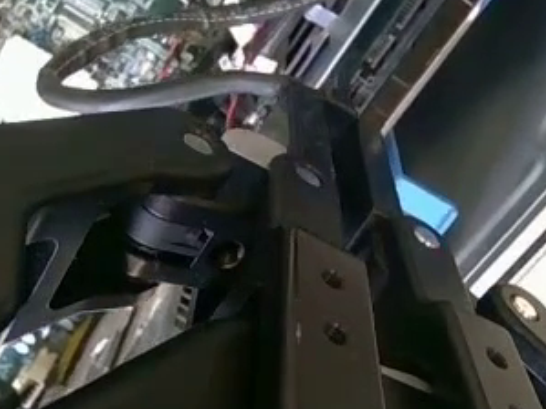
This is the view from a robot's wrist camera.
Give me the depth of the spot at [519, 198]. Report lengths in meters. A rough figure will do.
Answer:
roughly 0.21 m
Give me the depth of the spot at [101, 15]. Report lengths in meters. A rough figure will do.
Answer:
roughly 0.33 m
Give me the depth of the disk seen at [420, 6]. Report lengths in meters. A rough figure will do.
Answer:
roughly 0.19 m
Give me the depth of the spot at [126, 167]. Report lengths in meters. A rough figure will do.
Answer:
roughly 0.10 m
Give me the depth of the spot at [409, 366]. Report lengths in meters. A rough figure will do.
Answer:
roughly 0.10 m
Give me the depth of the spot at [495, 64]. Report lengths in meters. A rough figure will do.
Answer:
roughly 0.27 m
From where this photo was taken, how far away is the spot at [457, 302]? Report lengths in meters. A rough figure will do.
Answer:
roughly 0.11 m
